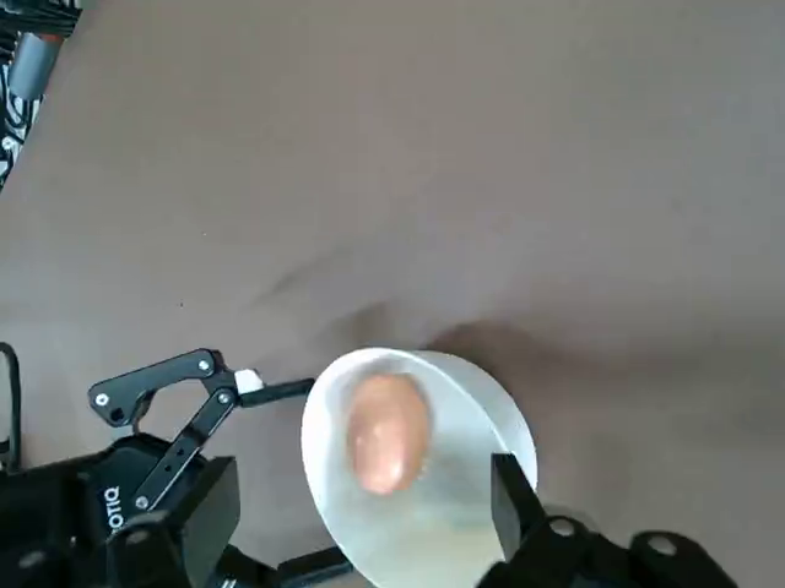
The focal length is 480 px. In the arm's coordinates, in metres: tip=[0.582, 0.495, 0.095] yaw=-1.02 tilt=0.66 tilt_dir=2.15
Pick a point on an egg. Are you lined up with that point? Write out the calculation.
Egg: pixel (388, 430)
Spot straight below the gripper: (490, 391)
Offset right in the image ≈ -0.027 m
Offset up in the image ≈ -0.012 m
Image right, in the arm's axes = (cos(yaw), sin(yaw)) = (cos(-1.02), sin(-1.02)) = (0.523, -0.852)
Image up, in the arm's axes = (-sin(yaw), cos(yaw)) = (0.852, 0.523)
Move = offset right × image right + offset up × image up = -0.027 × (0.523, -0.852) + (-0.012) × (0.852, 0.523) = (-0.024, 0.017) m
Target = tip + move = (0.582, 0.495) + (-0.024, 0.017) = (0.558, 0.512) m
Length of the move = √((-0.024)² + 0.017²) = 0.029 m
Lined up (within 0.02 m)? 0.029 ≥ 0.02, so no
